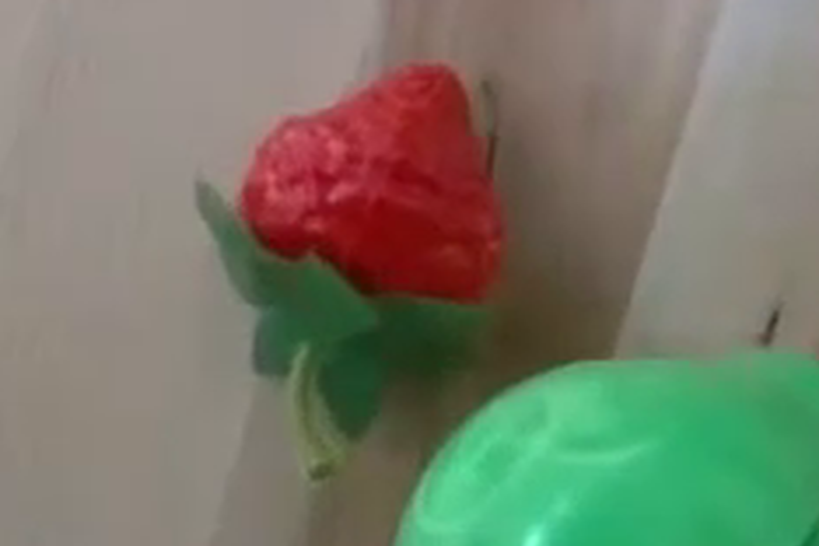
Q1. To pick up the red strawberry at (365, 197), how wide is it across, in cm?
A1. 2.8 cm

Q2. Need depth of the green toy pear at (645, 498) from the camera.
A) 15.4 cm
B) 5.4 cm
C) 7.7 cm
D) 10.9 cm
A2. D)

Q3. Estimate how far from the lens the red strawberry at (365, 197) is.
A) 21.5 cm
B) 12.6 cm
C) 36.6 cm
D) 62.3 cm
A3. B)

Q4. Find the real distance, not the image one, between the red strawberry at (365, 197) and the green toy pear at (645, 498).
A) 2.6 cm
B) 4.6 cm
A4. B)

